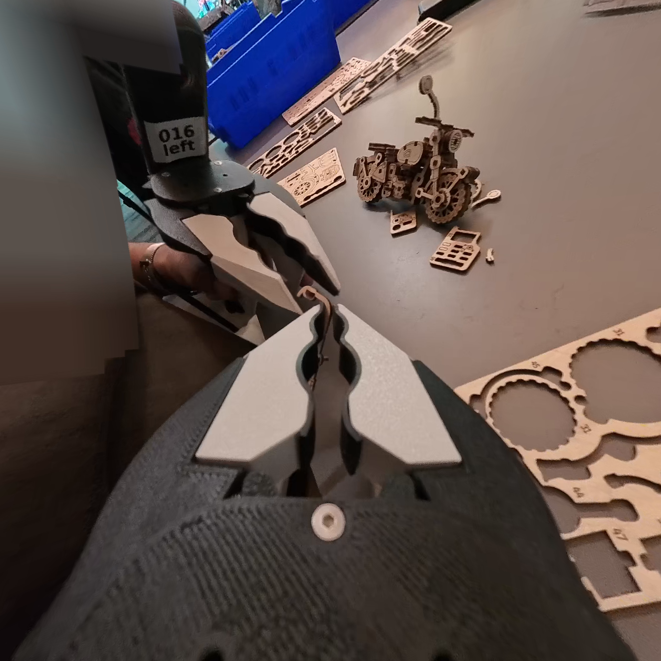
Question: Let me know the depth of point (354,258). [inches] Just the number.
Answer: 9.9

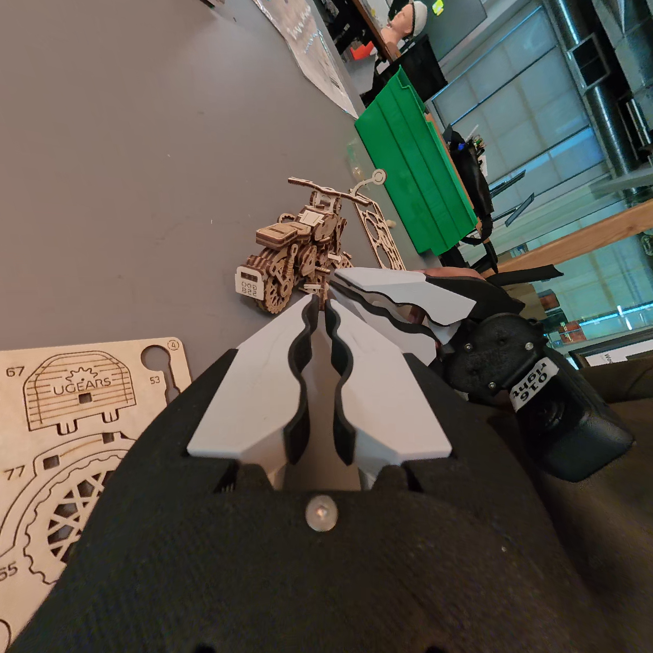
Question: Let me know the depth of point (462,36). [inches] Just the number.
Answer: 168.5

